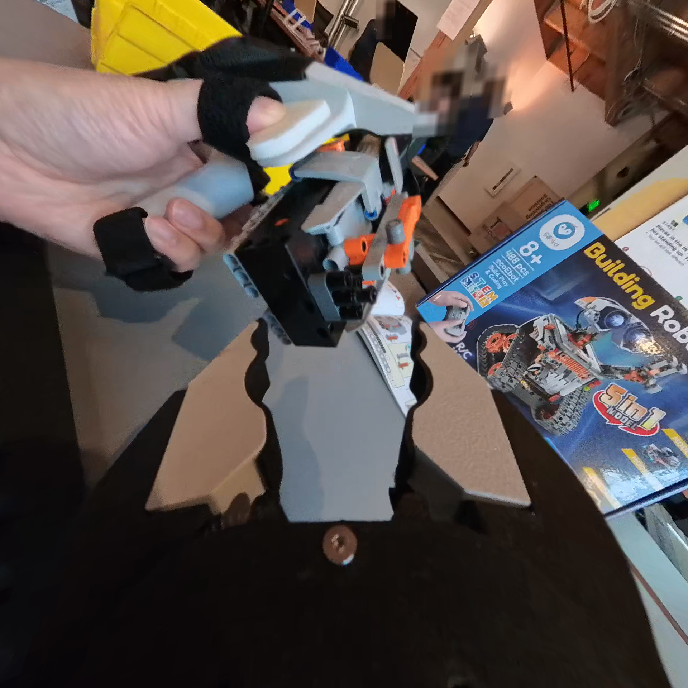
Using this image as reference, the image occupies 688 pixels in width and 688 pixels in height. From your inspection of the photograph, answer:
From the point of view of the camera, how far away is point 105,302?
0.177 m

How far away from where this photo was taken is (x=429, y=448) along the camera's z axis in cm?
7.1

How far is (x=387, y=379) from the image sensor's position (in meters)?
0.297

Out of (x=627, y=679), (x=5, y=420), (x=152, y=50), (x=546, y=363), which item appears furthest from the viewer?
(x=546, y=363)

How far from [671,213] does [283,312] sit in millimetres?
537

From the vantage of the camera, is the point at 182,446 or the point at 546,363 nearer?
the point at 182,446

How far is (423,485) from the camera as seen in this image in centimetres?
7.1

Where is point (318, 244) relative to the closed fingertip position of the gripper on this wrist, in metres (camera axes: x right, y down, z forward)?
(-0.009, -0.026, -0.039)

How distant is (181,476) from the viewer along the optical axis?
65mm

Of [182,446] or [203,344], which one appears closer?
[182,446]

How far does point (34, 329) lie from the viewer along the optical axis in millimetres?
134

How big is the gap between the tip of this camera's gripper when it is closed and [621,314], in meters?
0.357

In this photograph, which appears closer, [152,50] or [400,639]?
[400,639]

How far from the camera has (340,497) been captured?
0.194 meters

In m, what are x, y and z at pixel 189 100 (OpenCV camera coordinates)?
(-0.063, -0.100, 0.118)

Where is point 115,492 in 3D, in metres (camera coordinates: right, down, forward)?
(-0.049, 0.032, 0.062)

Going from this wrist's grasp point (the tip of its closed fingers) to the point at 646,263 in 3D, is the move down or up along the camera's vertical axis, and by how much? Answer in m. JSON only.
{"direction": "up", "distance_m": 0.093}

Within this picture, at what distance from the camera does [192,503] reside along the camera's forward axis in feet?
0.199

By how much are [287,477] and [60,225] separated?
0.572 feet

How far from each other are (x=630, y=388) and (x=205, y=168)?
0.439 meters

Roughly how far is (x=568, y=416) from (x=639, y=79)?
703.2 cm

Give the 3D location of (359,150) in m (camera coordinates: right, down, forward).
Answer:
(0.008, -0.095, 0.142)

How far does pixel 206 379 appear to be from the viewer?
94 mm

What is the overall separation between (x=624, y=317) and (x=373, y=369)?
0.289m

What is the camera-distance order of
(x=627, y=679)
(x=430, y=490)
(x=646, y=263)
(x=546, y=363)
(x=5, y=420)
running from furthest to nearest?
1. (x=646, y=263)
2. (x=546, y=363)
3. (x=5, y=420)
4. (x=430, y=490)
5. (x=627, y=679)

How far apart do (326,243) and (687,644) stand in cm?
63.1

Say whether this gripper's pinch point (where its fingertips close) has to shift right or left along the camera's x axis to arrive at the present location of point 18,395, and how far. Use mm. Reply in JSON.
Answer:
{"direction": "left", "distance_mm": 129}
